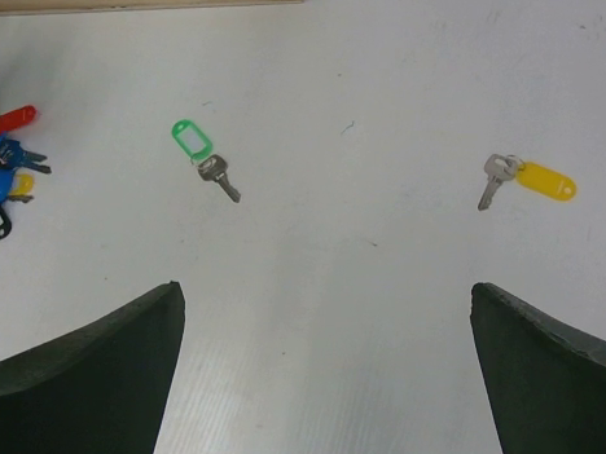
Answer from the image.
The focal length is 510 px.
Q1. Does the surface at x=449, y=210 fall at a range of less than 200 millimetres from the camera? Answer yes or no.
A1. no

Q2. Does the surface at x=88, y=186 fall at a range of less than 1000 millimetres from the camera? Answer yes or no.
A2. yes

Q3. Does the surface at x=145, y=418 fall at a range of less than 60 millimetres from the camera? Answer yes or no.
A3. no

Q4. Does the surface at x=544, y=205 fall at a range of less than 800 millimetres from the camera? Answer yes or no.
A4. yes

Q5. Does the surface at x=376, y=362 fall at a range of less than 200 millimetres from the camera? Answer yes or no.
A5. no

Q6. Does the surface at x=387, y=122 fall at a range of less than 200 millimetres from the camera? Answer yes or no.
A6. no

